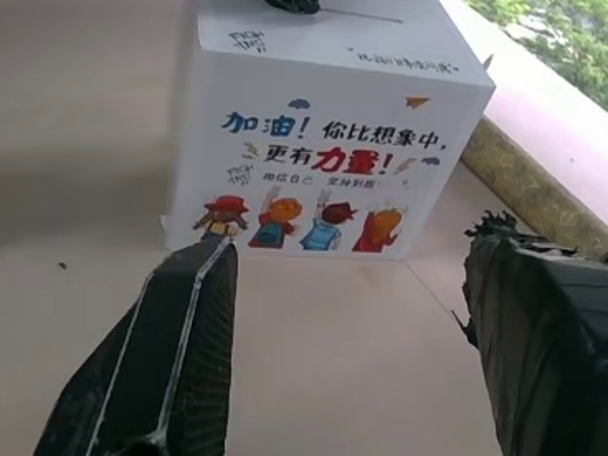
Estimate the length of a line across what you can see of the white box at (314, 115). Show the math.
Actual size ≈ 17.3 cm
Endpoints: (179, 103), (471, 129)
Size in pixels = √((471 - 179)² + (129 - 103)²) = 293 px
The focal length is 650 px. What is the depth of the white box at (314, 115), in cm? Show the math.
Depth = focal length · actual size / size in pixels = 650 · 17.3 / 293 = 38.4 cm
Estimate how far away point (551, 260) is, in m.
0.081
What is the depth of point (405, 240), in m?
0.444
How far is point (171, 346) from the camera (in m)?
0.069
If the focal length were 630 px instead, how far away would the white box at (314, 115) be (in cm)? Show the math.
Depth = focal length · actual size / size in pixels = 630 · 17.3 / 293 = 37.2 cm
